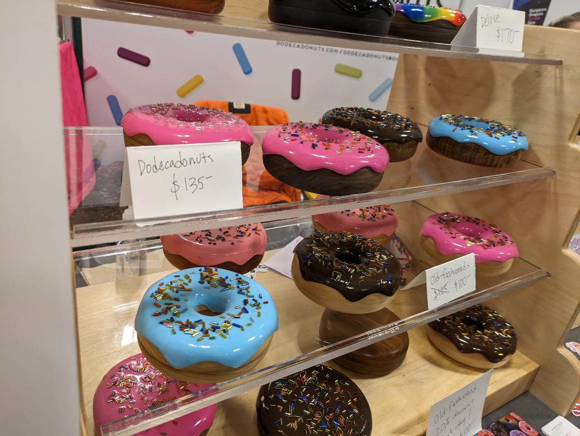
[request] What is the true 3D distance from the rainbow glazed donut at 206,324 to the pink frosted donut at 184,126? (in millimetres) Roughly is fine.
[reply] Estimated: 172 millimetres.
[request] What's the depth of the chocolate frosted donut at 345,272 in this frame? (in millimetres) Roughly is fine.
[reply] Looks like 633 millimetres.
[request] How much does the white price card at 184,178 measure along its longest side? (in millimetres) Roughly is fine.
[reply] Estimated 89 millimetres.
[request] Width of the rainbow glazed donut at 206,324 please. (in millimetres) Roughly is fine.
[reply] I'd estimate 123 millimetres.
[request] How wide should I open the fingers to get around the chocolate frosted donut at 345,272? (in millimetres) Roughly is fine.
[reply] Close to 114 millimetres.
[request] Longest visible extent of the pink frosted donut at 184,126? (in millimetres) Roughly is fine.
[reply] Looks like 115 millimetres.
